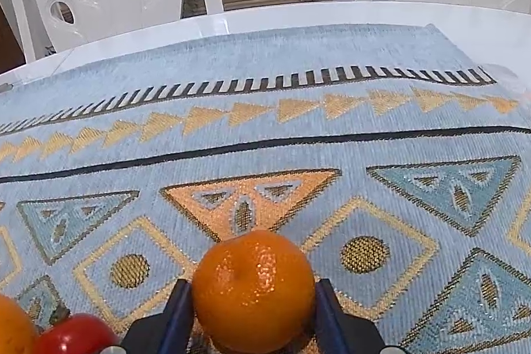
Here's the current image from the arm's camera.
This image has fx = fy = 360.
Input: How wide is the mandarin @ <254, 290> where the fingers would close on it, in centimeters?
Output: 4.1
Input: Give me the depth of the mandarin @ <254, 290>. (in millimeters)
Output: 106
